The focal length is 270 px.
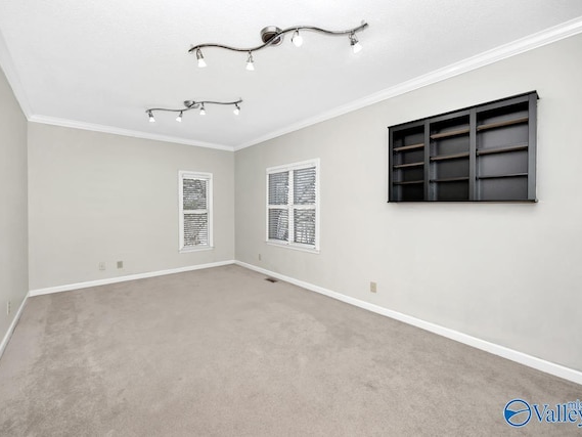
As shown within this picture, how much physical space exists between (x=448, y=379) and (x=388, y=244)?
1.41 metres

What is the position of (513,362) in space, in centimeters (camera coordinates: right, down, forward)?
(181, 117, 228)

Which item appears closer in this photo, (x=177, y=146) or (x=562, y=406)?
(x=562, y=406)

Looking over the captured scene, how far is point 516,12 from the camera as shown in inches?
74.2

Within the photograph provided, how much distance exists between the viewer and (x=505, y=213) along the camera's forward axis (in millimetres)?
2335

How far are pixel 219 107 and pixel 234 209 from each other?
2607 mm

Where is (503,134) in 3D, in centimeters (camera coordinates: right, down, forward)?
(178, -71, 236)

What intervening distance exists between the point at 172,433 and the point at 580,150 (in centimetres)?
323

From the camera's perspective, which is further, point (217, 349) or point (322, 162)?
point (322, 162)

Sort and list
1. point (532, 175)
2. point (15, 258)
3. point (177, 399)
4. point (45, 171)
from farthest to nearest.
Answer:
point (45, 171) > point (15, 258) > point (532, 175) > point (177, 399)

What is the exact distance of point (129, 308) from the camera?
10.8ft

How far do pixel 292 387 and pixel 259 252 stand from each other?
334 cm

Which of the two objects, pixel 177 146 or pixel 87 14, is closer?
pixel 87 14

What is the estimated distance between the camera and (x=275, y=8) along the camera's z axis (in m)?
1.76

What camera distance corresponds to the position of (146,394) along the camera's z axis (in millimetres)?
1802

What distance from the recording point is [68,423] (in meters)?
1.55

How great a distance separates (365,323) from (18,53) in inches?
158

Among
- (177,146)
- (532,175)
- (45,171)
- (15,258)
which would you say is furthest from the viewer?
(177,146)

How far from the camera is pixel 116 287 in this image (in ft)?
13.5

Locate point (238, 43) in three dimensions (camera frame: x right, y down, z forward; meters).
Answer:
(-0.41, -1.36, 2.10)

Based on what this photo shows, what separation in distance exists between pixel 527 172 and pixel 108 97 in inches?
166

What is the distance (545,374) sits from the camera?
214cm

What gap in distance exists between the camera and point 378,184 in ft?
10.5
